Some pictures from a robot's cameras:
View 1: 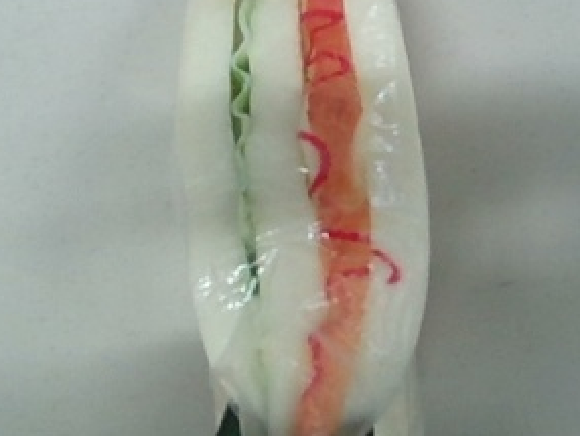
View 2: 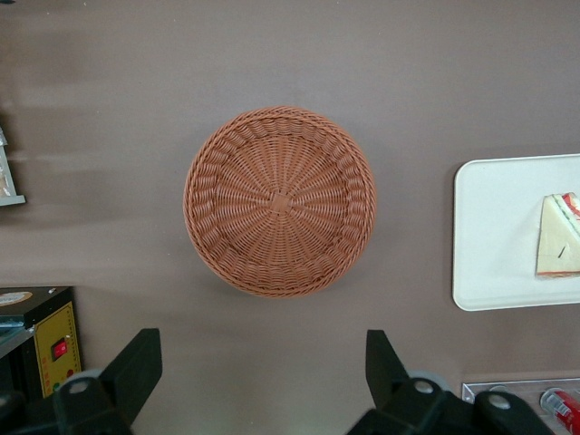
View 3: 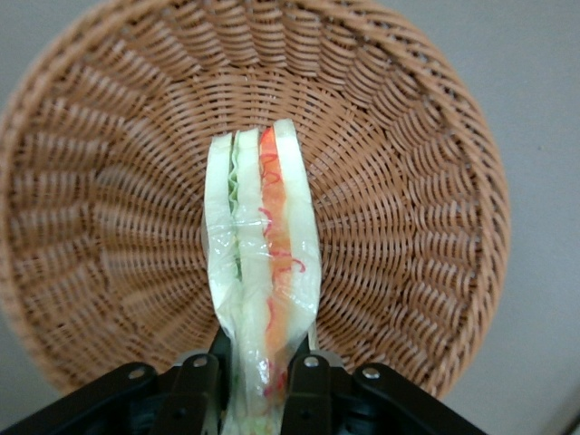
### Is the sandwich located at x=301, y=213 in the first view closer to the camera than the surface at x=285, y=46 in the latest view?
Yes

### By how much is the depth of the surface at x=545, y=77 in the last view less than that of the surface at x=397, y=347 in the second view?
412 mm

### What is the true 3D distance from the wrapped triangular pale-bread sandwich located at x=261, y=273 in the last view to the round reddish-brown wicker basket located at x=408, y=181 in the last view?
129 mm

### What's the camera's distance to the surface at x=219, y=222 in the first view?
151 mm

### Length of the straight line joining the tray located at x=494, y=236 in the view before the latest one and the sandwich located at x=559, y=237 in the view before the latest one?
117 mm

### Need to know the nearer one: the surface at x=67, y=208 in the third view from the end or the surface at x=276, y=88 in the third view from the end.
The surface at x=276, y=88 in the third view from the end

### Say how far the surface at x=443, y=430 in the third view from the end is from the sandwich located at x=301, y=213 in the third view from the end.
128 mm

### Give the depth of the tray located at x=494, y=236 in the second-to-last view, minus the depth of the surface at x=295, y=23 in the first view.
437 mm

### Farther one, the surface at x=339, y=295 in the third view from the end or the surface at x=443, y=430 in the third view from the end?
The surface at x=443, y=430 in the third view from the end

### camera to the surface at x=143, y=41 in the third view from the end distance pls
218 mm

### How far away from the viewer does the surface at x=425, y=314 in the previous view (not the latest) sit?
630 mm

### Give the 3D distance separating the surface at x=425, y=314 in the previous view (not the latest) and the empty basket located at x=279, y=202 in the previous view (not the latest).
331 mm

